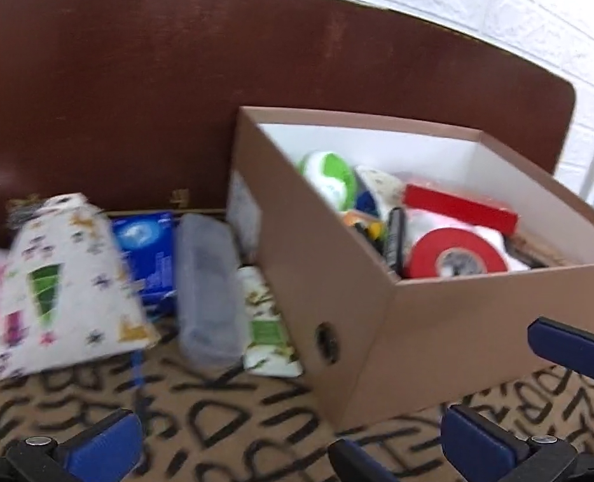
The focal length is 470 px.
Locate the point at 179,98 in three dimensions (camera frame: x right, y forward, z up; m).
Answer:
(-0.105, 0.408, 0.130)

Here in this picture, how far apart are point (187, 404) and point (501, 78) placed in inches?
20.43

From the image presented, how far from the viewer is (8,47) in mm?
320

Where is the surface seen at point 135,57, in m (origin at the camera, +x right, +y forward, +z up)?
(-0.137, 0.373, 0.162)

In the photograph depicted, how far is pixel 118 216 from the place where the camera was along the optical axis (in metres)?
0.421

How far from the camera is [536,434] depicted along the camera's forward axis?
0.984ft

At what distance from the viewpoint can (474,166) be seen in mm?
554

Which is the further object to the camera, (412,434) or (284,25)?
(284,25)

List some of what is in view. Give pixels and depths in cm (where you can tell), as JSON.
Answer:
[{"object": "green-white sachet", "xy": [267, 325], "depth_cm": 34.3}, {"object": "blue packet", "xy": [146, 247], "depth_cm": 37.0}, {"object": "dark brown board", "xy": [179, 77], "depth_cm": 39.8}, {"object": "brown cardboard box", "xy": [484, 337], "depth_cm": 28.3}, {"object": "red tape roll", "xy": [455, 253], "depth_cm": 32.4}, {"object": "clear grey case", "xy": [207, 293]}]

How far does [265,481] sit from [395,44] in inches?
16.74

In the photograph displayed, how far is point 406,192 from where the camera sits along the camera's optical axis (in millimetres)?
404

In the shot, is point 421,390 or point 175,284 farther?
point 175,284

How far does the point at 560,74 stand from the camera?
25.14 inches

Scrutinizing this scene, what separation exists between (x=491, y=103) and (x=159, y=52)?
399 mm

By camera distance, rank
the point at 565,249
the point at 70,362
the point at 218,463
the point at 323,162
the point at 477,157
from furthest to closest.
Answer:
the point at 477,157, the point at 565,249, the point at 323,162, the point at 70,362, the point at 218,463

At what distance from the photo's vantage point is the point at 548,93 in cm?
58.2

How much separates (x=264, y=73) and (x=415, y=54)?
6.70 inches

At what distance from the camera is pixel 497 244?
1.201ft
